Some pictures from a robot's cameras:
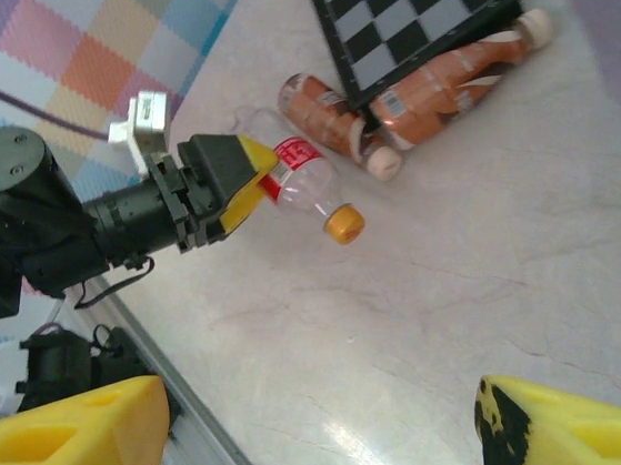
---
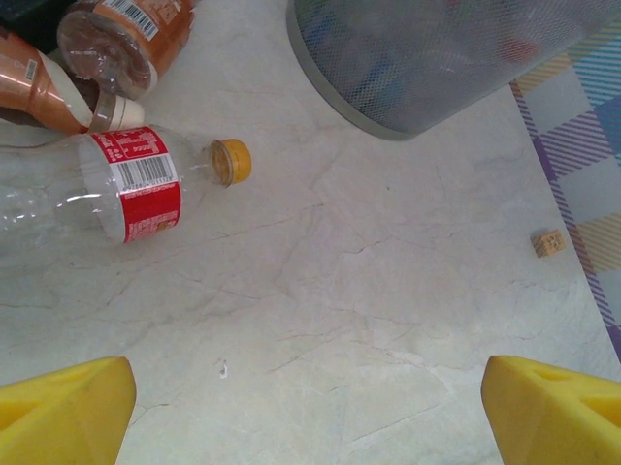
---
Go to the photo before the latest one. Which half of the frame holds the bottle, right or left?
Right.
